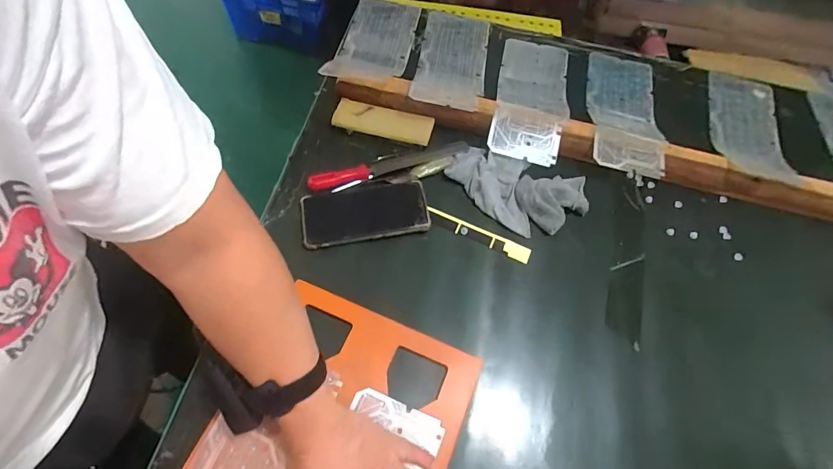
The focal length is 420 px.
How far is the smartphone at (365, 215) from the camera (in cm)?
56.1
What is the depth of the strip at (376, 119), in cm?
63.6
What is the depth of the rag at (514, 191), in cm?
59.7
